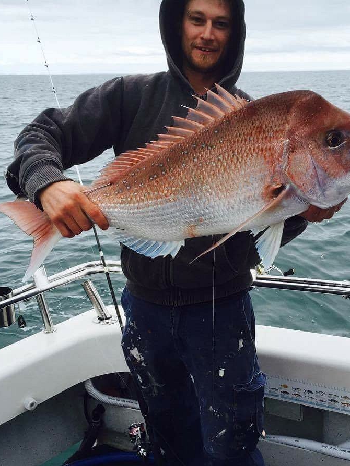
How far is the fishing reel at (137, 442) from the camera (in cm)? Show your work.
Endpoints: (134, 422), (144, 459)
Actual size: about 24.2 cm
Apparent size = sqrt((144 - 134)^2 + (459 - 422)^2) = 38 px
Focal length: about 470 px
Depth = focal length * actual size / apparent size = 470 * 24.2 / 38 = 299.3 cm
